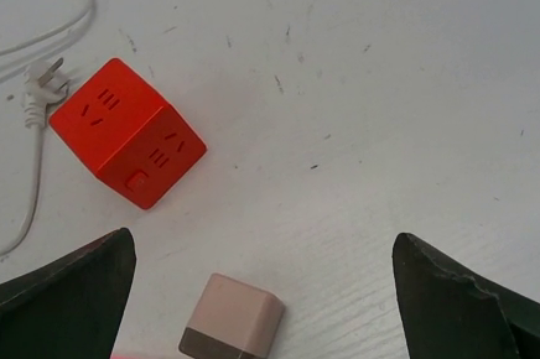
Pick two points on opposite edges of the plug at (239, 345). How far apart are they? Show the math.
Real size ~ 4.4 cm
Edges: (189, 324), (267, 358)
Apparent size = sqrt((267 - 189)**2 + (358 - 324)**2) = 85 px
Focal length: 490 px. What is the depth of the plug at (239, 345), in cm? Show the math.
Distance = focal length * real size / apparent size = 490 * 4.4 / 85 = 25.4 cm
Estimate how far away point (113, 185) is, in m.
0.282
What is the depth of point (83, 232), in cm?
32.4
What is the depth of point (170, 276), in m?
0.295
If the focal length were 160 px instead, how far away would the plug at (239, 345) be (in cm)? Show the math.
Distance = focal length * real size / apparent size = 160 * 4.4 / 85 = 8.3 cm
